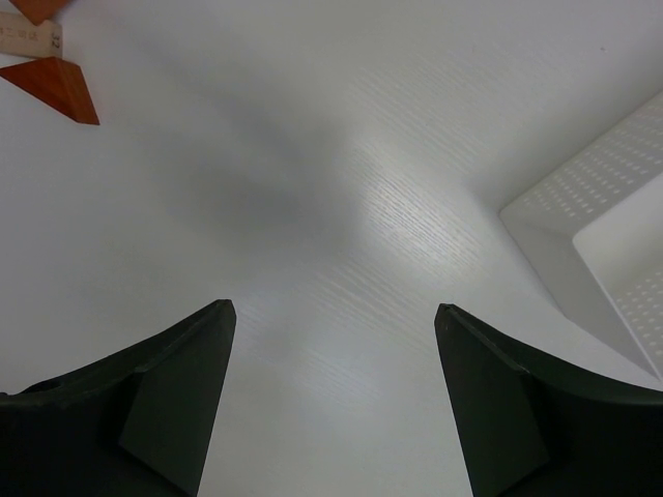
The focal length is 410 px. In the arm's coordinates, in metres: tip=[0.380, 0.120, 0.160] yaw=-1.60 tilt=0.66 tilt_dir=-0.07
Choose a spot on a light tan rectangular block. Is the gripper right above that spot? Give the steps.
Light tan rectangular block: at (24, 38)
Spot straight below the gripper: (325, 236)
Gap right in the image ≈ -0.199 m
Gap up in the image ≈ 0.138 m
Image right, in the arm's axes = (cos(yaw), sin(yaw)) = (cos(-1.60), sin(-1.60)) = (-0.029, -1.000)
Image up, in the arm's axes = (-sin(yaw), cos(yaw)) = (1.000, -0.029)
Move = gap right · image right + gap up · image up = -0.199 · (-0.029, -1.000) + 0.138 · (1.000, -0.029) = (0.144, 0.195) m
Goal = tip + move = (0.380, 0.120) + (0.144, 0.195) = (0.524, 0.315) m
Length of the move = √(0.144² + 0.195²) = 0.242 m
Lined up (within 0.02 m)? 0.242 ≥ 0.02, so no
